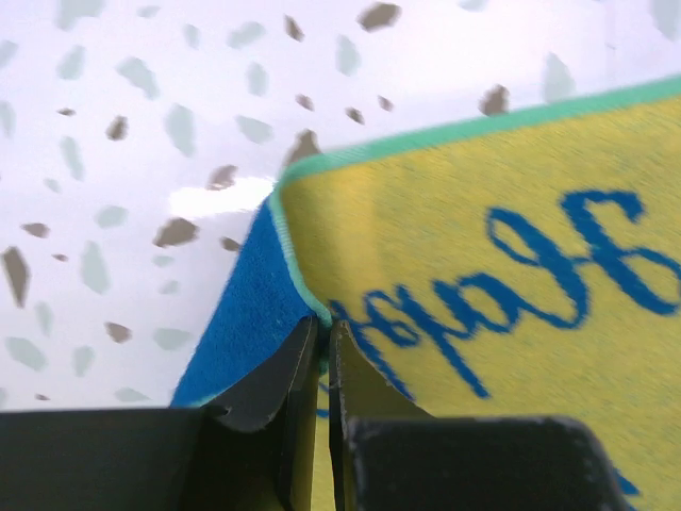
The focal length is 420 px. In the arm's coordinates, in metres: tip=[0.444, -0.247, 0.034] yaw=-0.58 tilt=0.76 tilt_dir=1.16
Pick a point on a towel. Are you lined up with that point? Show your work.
Towel: pixel (495, 256)
Spot straight below the gripper: (332, 317)
Gap right in the image ≈ 0.060 m
Gap up in the image ≈ 0.026 m
Image right, in the arm's axes = (cos(yaw), sin(yaw)) = (cos(-0.58), sin(-0.58)) = (0.836, -0.548)
Image up, in the arm's axes = (-sin(yaw), cos(yaw)) = (0.548, 0.836)
Move = gap right × image right + gap up × image up = 0.060 × (0.836, -0.548) + 0.026 × (0.548, 0.836) = (0.064, -0.011) m
Goal = tip + move = (0.444, -0.247) + (0.064, -0.011) = (0.508, -0.258) m
Length of the move = √(0.064² + (-0.011)²) = 0.065 m
Lined up (within 0.02 m)? 0.065 ≥ 0.02, so no
